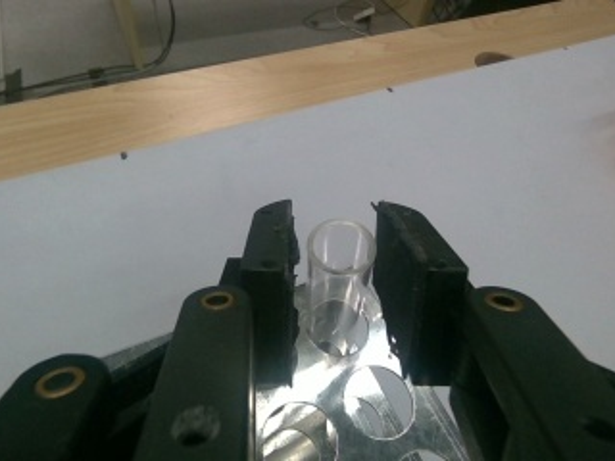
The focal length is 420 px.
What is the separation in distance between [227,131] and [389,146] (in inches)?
4.29

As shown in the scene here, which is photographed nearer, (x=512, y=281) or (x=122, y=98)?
(x=512, y=281)

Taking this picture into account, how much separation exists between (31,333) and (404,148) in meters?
0.24

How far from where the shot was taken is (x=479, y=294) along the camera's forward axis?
0.07m

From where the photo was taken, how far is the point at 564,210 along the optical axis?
0.27 meters

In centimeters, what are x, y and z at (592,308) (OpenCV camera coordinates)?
(15.1, 4.1, 22.6)

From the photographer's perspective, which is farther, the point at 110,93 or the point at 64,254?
the point at 110,93

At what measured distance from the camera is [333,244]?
0.09 m

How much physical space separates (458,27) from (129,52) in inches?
52.36

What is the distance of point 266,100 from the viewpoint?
331mm

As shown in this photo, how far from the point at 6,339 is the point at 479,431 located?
19.5 centimetres

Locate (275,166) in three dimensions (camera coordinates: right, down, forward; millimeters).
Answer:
(-20, -40, 261)

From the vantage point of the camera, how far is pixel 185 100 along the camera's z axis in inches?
12.65

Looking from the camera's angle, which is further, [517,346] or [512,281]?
[512,281]

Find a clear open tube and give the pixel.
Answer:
[341, 279]

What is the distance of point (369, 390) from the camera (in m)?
0.10

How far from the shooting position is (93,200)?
0.23 meters

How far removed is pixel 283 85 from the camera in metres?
0.35
